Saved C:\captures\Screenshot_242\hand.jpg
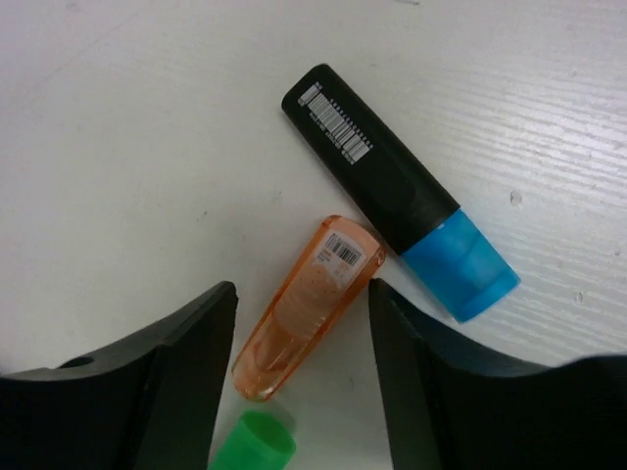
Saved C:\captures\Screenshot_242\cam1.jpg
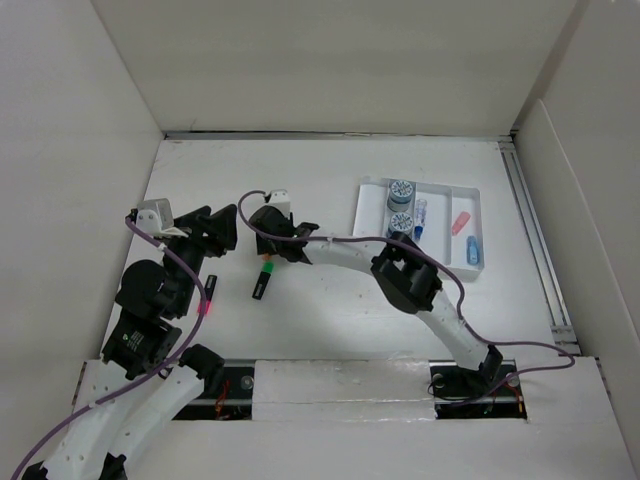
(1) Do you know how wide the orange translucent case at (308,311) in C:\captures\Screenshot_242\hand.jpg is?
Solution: around 2.4 centimeters
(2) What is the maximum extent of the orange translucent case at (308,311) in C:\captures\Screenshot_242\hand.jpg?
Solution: around 8.2 centimeters
